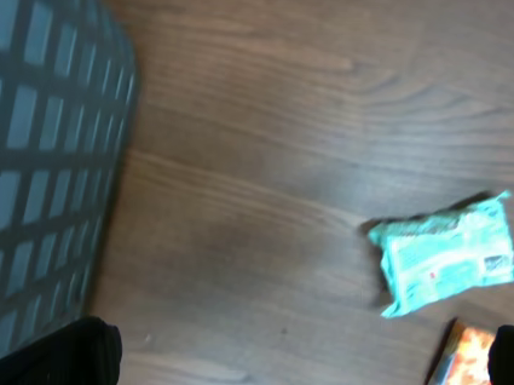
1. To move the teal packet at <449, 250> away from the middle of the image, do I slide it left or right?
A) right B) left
A
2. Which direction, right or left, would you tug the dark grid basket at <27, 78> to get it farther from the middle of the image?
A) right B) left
B
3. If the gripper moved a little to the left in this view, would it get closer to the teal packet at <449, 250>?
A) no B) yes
A
